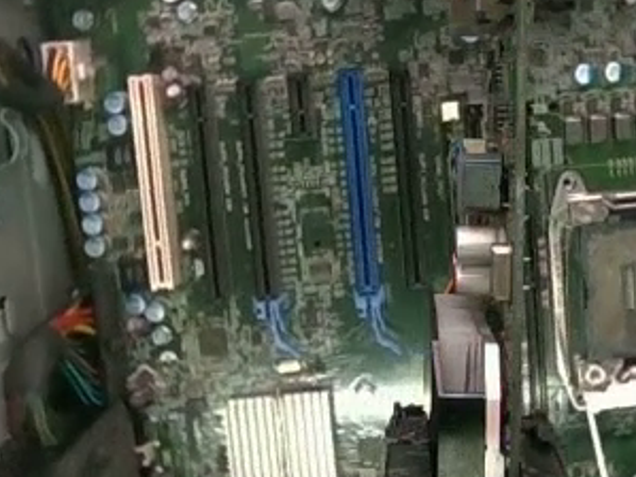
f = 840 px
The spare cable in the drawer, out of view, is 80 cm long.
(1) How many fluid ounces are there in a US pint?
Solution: 16 fluid ounces
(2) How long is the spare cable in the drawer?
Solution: 80 cm
(3) The spot at [30, 250] — depth?
Solution: approx. 333 millimetres
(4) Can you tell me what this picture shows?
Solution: It shows a close view of a green computer motherboard with several long expansion slots, a pale ribbed heatsink, small capacitors and some coloured wires at the left.
(5) Measure the spot at [254, 211] to the spot at pixel [469, 384], straight line.
Solution: approx. 226 millimetres
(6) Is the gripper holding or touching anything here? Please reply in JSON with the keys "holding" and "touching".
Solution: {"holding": null, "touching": null}
(7) Estimate the real-world distance between the spot at [7, 137] and the spot at [58, 196].
Solution: approx. 45 millimetres
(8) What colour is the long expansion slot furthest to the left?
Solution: Off-white or cream
(9) What distance separates the spot at pixel [469, 384] from the camera?
Solution: approx. 135 millimetres
